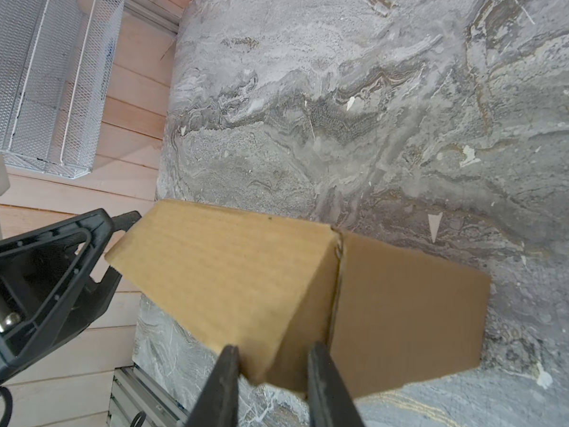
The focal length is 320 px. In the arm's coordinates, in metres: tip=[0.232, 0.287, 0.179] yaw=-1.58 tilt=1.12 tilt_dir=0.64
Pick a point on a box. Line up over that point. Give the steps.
Box: at (406, 310)
Spot straight below the gripper: (268, 361)
Gap right in the picture ~ 0.012 m
Gap up in the picture ~ 0.012 m
Picture right, in the arm's axes = (cos(yaw), sin(yaw)) = (cos(-1.58), sin(-1.58)) = (-0.009, -1.000)
Picture up, in the arm's axes = (-sin(yaw), cos(yaw)) = (1.000, -0.009)
Move = gap right * picture right + gap up * picture up = 0.012 * (-0.009, -1.000) + 0.012 * (1.000, -0.009) = (0.012, -0.012) m
Goal = tip + move = (0.232, 0.287) + (0.012, -0.012) = (0.244, 0.275) m
Distance to move = sqrt(0.012**2 + (-0.012)**2) = 0.017 m
Lined up already (within 0.02 m)? 0.017 < 0.02, so yes
